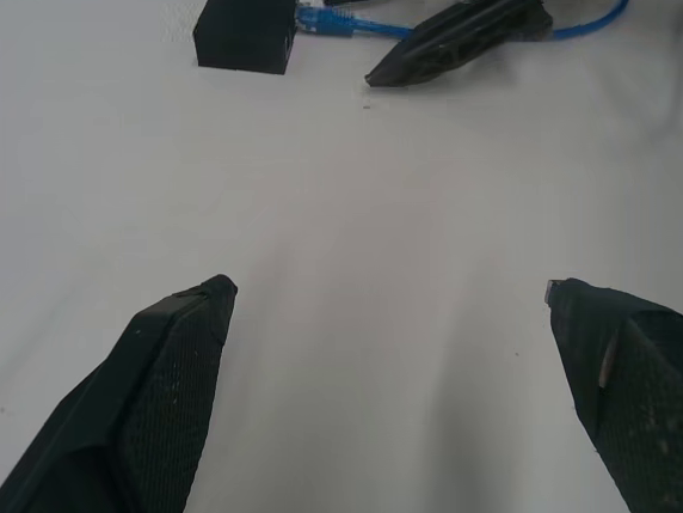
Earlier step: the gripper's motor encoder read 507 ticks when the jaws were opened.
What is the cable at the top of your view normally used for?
It is normally used to connect devices to a wired network.
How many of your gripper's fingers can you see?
Two of my gripper's fingers are visible.
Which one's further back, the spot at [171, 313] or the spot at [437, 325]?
spot at [437, 325]
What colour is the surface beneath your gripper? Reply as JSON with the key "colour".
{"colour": "white"}
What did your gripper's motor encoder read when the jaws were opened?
507 ticks
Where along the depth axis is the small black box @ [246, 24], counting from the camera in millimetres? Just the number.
224
